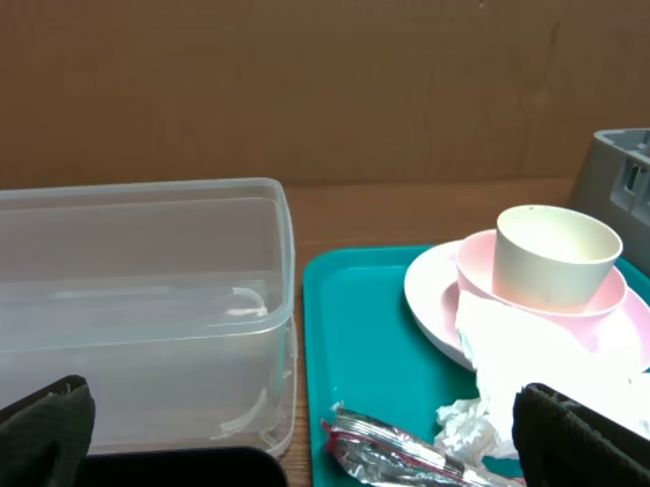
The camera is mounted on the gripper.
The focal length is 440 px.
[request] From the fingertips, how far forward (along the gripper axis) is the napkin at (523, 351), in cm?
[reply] Roughly 14.6 cm
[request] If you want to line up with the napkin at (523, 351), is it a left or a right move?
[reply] Right
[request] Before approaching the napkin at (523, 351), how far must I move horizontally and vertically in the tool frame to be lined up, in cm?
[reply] 13.6 cm to the right, then 10.8 cm down
